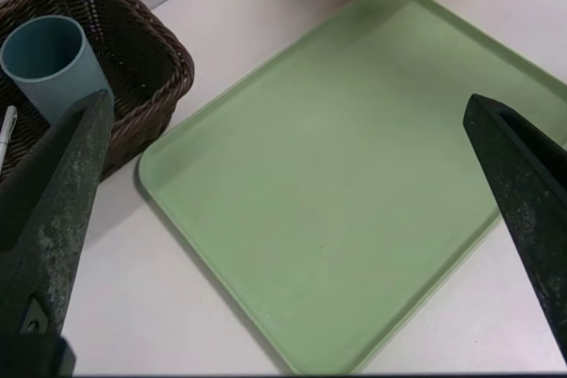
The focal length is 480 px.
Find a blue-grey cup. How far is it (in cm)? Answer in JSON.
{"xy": [44, 51], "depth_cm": 43.6}
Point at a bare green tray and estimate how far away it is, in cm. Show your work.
Position in the image: (315, 182)
Edges: (286, 50), (458, 261)
Apparent span = sqrt((458 - 286)^2 + (261 - 50)^2) = 272 px
True span: about 27.1 cm
Depth = focal length * true span / apparent span = 480 * 27.1 / 272 = 47.8 cm
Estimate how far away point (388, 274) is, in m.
0.393
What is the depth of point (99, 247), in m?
0.429
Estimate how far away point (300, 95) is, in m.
0.497
